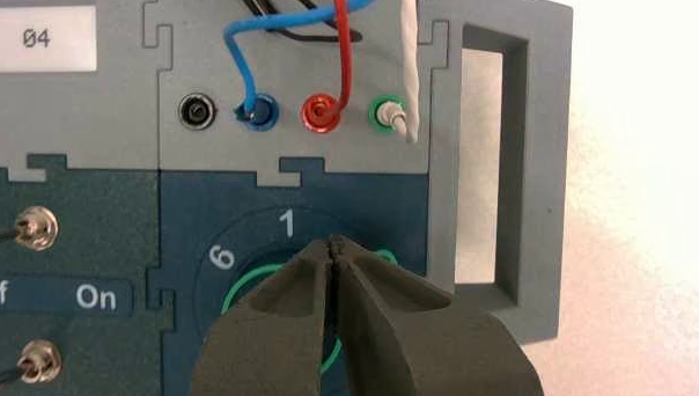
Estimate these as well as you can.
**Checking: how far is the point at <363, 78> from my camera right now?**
Around 17.3 cm.

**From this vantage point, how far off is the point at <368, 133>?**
17.6 cm, roughly.

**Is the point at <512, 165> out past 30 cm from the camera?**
no

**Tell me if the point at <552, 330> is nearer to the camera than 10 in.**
yes

